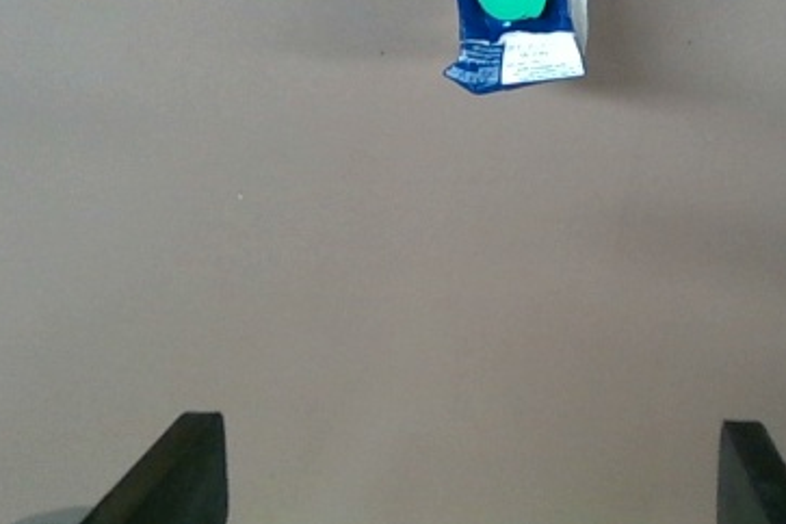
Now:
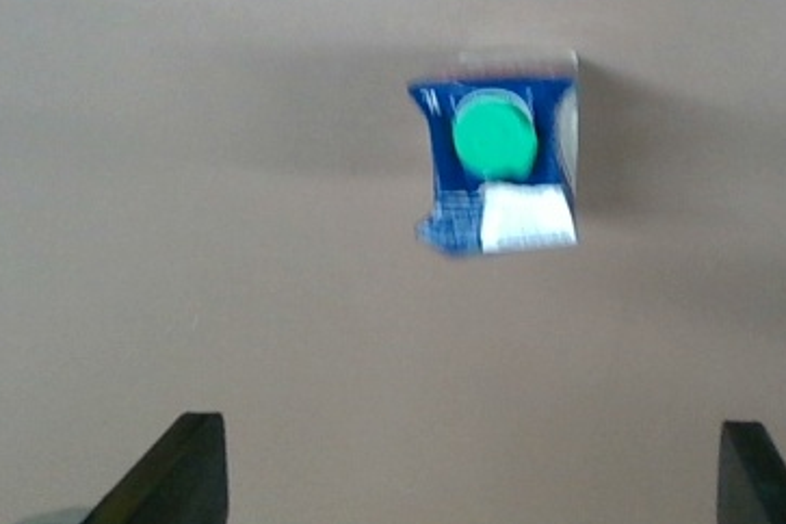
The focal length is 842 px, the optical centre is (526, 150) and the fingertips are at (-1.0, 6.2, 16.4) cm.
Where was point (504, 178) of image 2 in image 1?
[521, 23]
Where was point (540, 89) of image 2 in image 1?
out of view
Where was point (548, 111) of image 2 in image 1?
out of view
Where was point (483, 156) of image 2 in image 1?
[503, 6]
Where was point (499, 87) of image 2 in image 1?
out of view
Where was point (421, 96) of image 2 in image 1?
out of view
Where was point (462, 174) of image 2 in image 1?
[484, 20]
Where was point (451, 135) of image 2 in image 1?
out of view
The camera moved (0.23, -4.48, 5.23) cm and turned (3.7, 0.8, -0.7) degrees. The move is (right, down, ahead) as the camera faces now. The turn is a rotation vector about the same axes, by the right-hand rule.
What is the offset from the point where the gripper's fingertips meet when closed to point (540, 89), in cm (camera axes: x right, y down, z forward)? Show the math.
Same point in image 1: out of view, so can't triangulate
Depth by eye ~ 35.7 cm
Right of the camera = (x - centre x) * depth / focal length = (540 - 526) * 35.7 / 842 = 0.6 cm
Down from the camera = (y - centre y) * depth / focal length = (89 - 150) * 35.7 / 842 = -2.6 cm
From the fingertips = (right, down, depth) - fingertips = (0.6, -2.6, 35.7) - (-1.0, 6.2, 16.4) = (1.6, -8.8, 19.3) cm
Would closing now pinch that exact spot? no
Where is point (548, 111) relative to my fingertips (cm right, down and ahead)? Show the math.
Same point in image 1: out of view, so can't triangulate
Depth by eye ~ 35.7 cm
Right of the camera = (x - centre x) * depth / focal length = (548 - 526) * 35.7 / 842 = 0.9 cm
Down from the camera = (y - centre y) * depth / focal length = (111 - 150) * 35.7 / 842 = -1.7 cm
From the fingertips = (right, down, depth) - fingertips = (0.9, -1.7, 35.7) - (-1.0, 6.2, 16.4) = (1.9, -7.9, 19.3) cm
Would closing now pinch that exact spot? no
